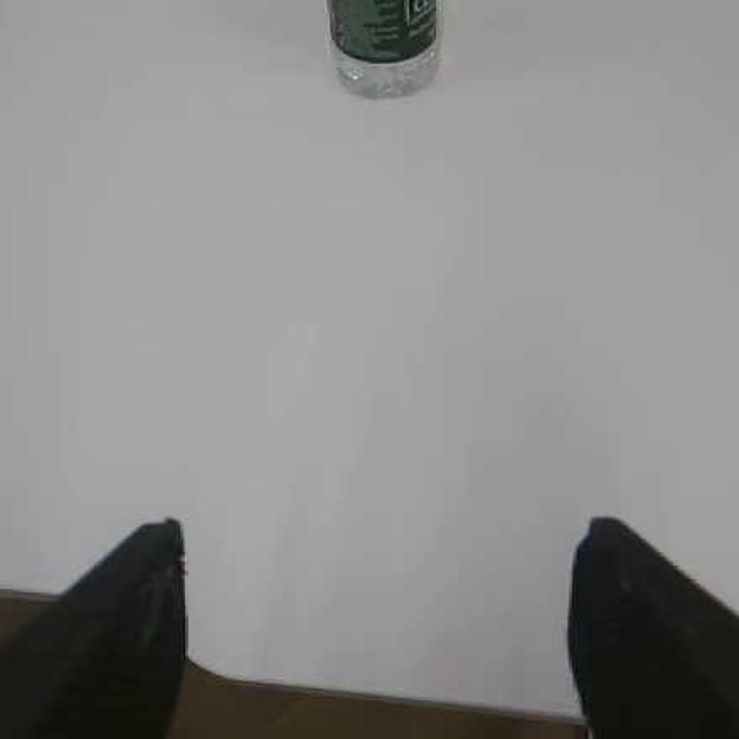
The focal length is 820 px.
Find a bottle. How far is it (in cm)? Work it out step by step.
Location: (386, 51)
Opposite edges: (334, 49), (438, 49)
Size in the image = 438 - 334 = 104 px
Real size ≈ 5.6 cm
Distance from the camera = focal length × real size / size in the image = 820 × 5.6 / 104 = 44.2 cm
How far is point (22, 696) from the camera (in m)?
0.075
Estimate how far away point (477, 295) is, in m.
0.398
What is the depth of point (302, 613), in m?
0.332
